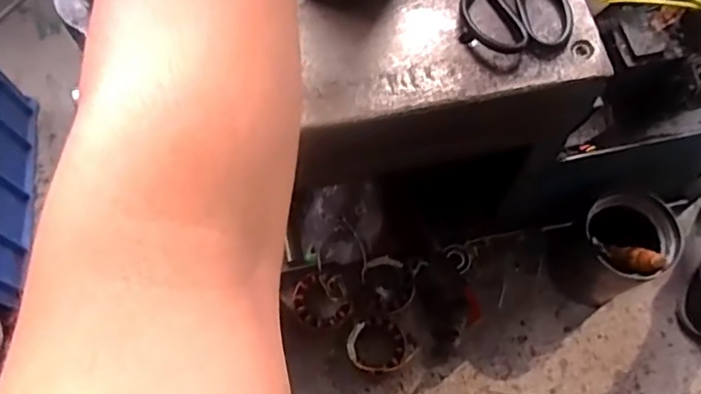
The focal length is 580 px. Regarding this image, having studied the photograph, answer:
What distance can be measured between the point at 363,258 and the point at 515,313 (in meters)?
0.251

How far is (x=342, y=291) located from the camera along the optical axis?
0.856 metres

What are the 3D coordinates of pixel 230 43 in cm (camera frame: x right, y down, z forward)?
(-4.2, -5.3, 20.0)

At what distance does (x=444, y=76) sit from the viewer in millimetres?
513

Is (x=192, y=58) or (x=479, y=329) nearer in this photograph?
(x=192, y=58)

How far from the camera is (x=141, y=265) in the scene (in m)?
0.166

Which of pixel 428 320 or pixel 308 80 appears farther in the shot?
pixel 428 320

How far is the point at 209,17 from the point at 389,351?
2.283 ft

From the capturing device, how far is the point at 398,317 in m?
0.876

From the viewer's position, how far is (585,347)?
0.849m

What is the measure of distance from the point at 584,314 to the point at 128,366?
0.827 m

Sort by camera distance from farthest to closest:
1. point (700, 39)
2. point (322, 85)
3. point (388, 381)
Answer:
point (388, 381)
point (700, 39)
point (322, 85)

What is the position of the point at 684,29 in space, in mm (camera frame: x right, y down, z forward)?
(357, -179, 620)

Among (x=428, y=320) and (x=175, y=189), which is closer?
(x=175, y=189)

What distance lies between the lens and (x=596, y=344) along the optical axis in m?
0.849

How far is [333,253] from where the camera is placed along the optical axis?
0.816m

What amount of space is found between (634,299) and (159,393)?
872 millimetres

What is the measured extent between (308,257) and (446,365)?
25.6 cm

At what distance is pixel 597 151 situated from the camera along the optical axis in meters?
0.679

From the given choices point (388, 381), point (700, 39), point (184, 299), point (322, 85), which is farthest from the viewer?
point (388, 381)

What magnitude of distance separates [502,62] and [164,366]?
1.419ft

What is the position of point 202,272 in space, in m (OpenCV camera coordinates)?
(-0.045, 0.023, 0.175)

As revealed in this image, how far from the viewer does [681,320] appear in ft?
2.784
